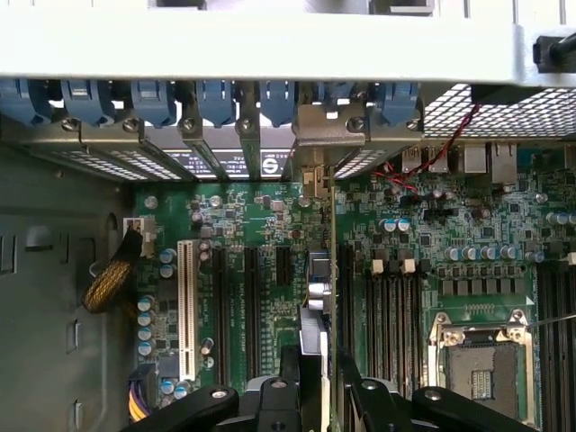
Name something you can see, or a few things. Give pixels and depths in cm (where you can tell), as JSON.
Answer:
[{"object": "gpu", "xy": [314, 310]}, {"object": "motherboard", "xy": [270, 225], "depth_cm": 23.6}]

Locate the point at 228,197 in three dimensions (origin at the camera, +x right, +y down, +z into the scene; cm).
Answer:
(-3.9, -1.5, 23.5)

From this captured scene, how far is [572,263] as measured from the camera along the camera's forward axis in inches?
9.14

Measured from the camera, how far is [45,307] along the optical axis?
14.7 cm

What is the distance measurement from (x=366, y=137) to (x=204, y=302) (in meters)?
0.156

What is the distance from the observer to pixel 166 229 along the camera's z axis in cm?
23.1

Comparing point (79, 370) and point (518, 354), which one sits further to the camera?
point (518, 354)

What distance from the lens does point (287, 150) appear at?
155 mm

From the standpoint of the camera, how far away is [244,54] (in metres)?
0.084

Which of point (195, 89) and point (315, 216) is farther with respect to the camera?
point (315, 216)

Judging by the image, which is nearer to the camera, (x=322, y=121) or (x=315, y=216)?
(x=322, y=121)

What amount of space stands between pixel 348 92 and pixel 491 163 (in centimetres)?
14.2

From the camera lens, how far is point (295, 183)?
0.238 m

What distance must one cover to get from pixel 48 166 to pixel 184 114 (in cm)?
7.0

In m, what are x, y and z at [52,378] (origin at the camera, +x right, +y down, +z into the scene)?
(-0.101, 0.068, 0.150)

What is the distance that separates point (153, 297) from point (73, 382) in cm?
6.9

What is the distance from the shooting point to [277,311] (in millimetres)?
234

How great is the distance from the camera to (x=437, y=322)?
0.241m
